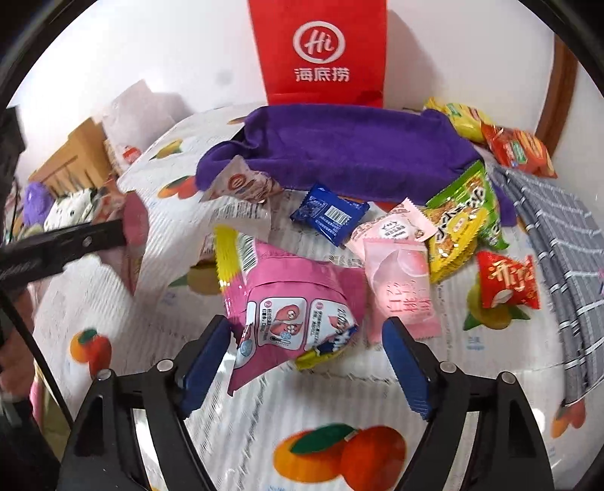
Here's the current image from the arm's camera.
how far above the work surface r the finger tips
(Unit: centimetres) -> 2.9cm
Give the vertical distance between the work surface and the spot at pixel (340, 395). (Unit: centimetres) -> 0.0cm
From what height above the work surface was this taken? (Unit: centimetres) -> 15.5cm
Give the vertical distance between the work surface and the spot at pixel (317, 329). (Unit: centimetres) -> 4.9cm
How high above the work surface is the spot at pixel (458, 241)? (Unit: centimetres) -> 3.8cm
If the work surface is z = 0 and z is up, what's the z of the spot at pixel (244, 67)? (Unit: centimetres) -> 10.4cm
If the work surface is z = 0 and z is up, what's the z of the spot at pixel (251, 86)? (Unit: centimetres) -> 4.8cm
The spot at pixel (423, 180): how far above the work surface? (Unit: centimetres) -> 2.7cm
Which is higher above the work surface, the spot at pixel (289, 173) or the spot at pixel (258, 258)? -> the spot at pixel (258, 258)
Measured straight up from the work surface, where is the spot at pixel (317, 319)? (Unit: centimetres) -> 5.2cm
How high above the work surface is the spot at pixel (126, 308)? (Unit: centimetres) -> 0.0cm
